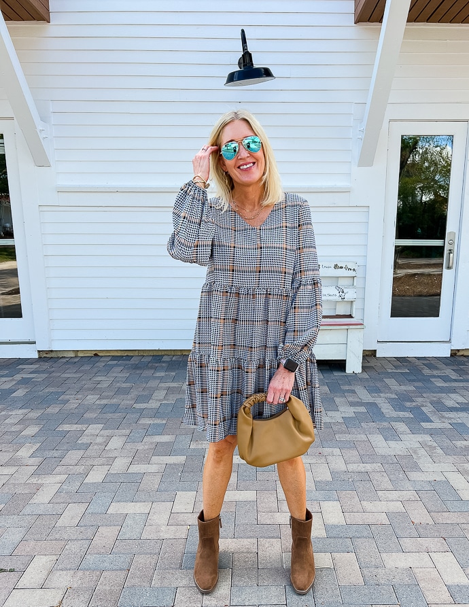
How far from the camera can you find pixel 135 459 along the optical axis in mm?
2783

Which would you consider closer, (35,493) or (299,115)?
(35,493)

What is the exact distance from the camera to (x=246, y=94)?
4.32 metres

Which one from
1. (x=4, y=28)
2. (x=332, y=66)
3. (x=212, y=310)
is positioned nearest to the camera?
(x=212, y=310)

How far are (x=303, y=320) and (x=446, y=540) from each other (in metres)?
1.31

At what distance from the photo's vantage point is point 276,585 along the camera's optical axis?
1784 mm

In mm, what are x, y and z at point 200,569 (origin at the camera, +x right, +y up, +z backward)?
(-137, -1084, -1785)

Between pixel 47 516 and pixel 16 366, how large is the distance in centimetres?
275

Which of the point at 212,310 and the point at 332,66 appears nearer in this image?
the point at 212,310

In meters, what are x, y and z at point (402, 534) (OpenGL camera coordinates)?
(0.79, -1.09, -2.07)

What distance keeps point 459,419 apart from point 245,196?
2594 mm

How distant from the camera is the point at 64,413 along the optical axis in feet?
11.3

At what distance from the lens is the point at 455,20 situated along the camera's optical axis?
4137 millimetres

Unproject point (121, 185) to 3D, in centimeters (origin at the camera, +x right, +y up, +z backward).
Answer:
(-116, 122, -451)

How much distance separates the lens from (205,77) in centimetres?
432

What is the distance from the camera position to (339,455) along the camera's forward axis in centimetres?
280

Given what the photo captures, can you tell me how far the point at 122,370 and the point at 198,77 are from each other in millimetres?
3001

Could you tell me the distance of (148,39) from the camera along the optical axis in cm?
427

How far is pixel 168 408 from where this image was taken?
3545mm

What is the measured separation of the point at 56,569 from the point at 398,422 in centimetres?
240

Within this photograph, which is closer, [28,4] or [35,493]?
[35,493]

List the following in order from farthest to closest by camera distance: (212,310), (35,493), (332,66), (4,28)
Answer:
(332,66) → (4,28) → (35,493) → (212,310)

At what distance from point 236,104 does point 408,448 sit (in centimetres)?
348
